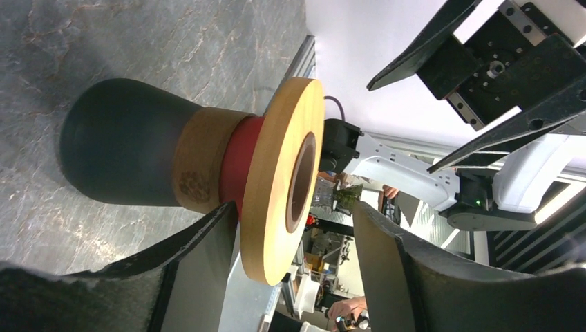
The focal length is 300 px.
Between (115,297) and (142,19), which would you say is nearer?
(115,297)

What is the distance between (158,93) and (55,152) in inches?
2.73

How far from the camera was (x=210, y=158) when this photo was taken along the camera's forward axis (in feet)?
0.54

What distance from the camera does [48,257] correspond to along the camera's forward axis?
0.610ft

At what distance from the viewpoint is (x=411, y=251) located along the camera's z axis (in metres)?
0.08

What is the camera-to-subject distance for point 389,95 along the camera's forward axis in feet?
2.54

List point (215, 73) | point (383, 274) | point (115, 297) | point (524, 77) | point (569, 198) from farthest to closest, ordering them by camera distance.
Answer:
point (569, 198), point (215, 73), point (524, 77), point (383, 274), point (115, 297)

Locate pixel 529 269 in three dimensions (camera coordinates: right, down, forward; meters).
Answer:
(2.623, 1.162, 3.339)

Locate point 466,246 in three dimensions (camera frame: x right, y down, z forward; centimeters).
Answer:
(248.8, 117.7, 436.2)

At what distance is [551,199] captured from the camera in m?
3.12

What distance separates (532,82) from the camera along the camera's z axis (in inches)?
9.40

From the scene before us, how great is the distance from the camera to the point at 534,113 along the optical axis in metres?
0.22

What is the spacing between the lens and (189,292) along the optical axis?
0.255 feet

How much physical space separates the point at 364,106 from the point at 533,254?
12.029 ft

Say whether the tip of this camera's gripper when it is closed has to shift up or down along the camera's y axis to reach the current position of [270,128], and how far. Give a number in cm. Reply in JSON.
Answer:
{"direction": "up", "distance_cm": 3.3}

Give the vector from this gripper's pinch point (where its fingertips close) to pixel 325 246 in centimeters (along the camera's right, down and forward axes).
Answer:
(60.1, 168.7, 622.3)

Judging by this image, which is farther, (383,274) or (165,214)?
(165,214)

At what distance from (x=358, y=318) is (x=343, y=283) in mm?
5032

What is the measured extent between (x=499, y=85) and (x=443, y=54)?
57 millimetres

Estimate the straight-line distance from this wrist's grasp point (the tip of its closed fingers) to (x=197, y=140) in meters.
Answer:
0.07

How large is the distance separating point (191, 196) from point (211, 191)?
1.5 cm

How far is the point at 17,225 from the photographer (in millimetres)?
166

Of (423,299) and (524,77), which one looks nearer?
(423,299)

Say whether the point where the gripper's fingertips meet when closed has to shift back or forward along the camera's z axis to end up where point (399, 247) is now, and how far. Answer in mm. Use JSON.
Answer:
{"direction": "back", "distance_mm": 65}

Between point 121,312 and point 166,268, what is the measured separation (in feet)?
0.05

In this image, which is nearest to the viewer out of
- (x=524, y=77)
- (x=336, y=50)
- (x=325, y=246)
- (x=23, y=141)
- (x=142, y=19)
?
(x=23, y=141)

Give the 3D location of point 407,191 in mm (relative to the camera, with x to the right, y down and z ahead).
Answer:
(191, 44, 520)
